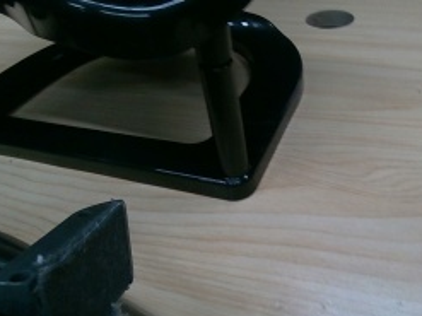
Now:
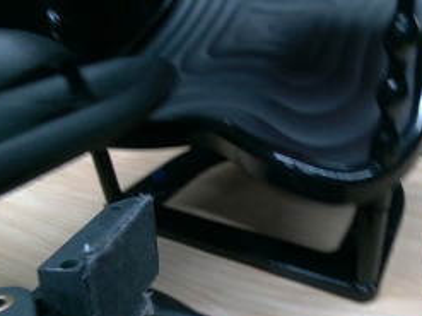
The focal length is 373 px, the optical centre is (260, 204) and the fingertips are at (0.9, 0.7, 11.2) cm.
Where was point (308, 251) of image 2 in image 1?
[169, 146]
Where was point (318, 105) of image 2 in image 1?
out of view
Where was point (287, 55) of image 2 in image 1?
out of view
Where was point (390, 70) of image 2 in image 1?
out of view
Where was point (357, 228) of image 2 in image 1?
[207, 100]
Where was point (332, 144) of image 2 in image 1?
out of view
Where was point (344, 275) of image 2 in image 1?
[210, 169]
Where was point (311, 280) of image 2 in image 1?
[173, 182]
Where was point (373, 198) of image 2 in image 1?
[206, 38]
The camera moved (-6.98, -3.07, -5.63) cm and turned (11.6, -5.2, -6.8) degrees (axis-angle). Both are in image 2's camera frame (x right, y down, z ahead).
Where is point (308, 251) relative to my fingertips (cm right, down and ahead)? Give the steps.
In image 1: (169, 146)
Lens distortion: small
With the camera's turn undone = (169, 146) rotated by (-11.6, 5.2, 6.8) degrees = (208, 214)
Disparity in x = 208 − 308 = -100 px
Pixels from centre = 208 − 260 = -52 px
Depth = (focal length × move right − pixels from centre × move ahead) / disparity = (373 × (-6.98) − (-52) × (-5.63)) / (-100) = (-2603.54 − 292.76) / (-100) = -2896.3 / (-100) = 29.0 cm
Right of the camera = (x − centre x) × depth / focal length = (308 − 260) × 29.0 / 373 = 3.7 cm
Down from the camera = (y − centre y) × depth / focal length = (251 − 204) × 29.0 / 373 = 3.7 cm
From the fingertips = (right, down, depth) − fingertips = (3.7, 3.7, 29.0) − (0.9, 0.7, 11.2) = (2.8, 3.0, 17.8) cm
If I closed now, would that point be between the fingertips? no
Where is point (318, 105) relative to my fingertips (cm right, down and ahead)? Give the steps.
In image 1: out of view, so can't triangulate
Estimated depth ≈ 25.8 cm
Right of the camera = (x − centre x) × depth / focal length = (318 − 260) × 25.8 / 373 = 4.0 cm
Down from the camera = (y − centre y) × depth / focal length = (105 − 204) × 25.8 / 373 = -6.8 cm
From the fingertips = (right, down, depth) − fingertips = (4.0, -6.8, 25.8) − (0.9, 0.7, 11.2) = (3.1, -7.5, 14.6) cm
If I closed now, would that point be between the fingertips? no
